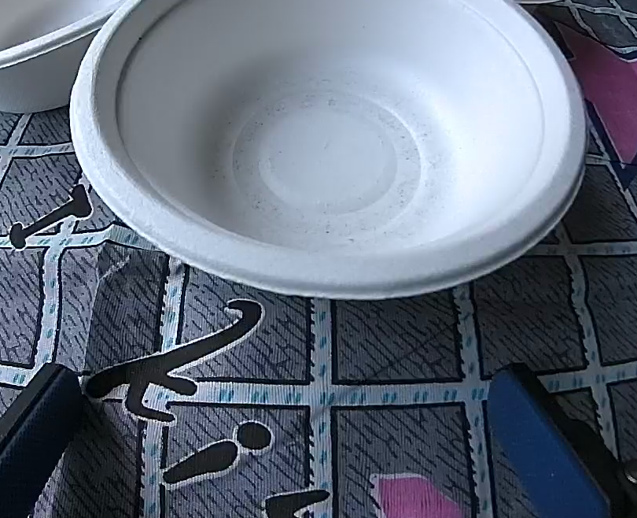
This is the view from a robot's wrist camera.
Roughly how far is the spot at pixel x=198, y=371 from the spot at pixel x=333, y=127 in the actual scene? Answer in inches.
Around 3.4 in
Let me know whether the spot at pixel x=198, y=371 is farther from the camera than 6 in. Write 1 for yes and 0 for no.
0
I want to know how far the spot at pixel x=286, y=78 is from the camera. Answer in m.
Around 0.158 m
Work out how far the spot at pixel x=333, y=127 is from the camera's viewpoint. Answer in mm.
Around 151 mm
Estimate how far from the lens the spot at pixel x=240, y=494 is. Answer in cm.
Around 9.9 cm
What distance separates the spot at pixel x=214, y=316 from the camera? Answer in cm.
Around 12.2 cm
